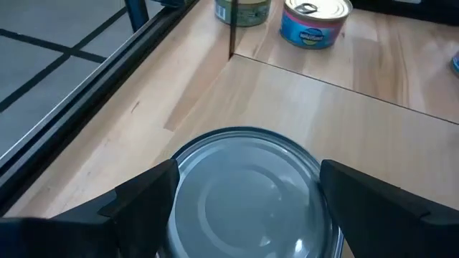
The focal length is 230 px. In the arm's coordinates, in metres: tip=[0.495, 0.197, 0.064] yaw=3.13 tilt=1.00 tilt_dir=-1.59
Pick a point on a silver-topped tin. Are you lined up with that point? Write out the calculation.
Silver-topped tin: at (247, 197)
Going straight down, the gripper lands at: (251, 177)
Error right in the image ≈ -0.003 m
Error up in the image ≈ -0.010 m
Image right, in the arm's axes = (cos(yaw), sin(yaw)) = (cos(3.13), sin(3.13)) = (-1.000, 0.012)
Image up, in the arm's axes = (-sin(yaw), cos(yaw)) = (-0.012, -1.000)
Move = error right × image right + error up × image up = -0.003 × (-1.000, 0.012) + (-0.010) × (-0.012, -1.000) = (0.003, 0.010) m
New position = tip + move = (0.495, 0.197) + (0.003, 0.010) = (0.498, 0.207) m
Distance to move = √(0.003² + 0.010²) = 0.010 m
Lined up (within 0.02 m)? 0.010 < 0.02, so yes
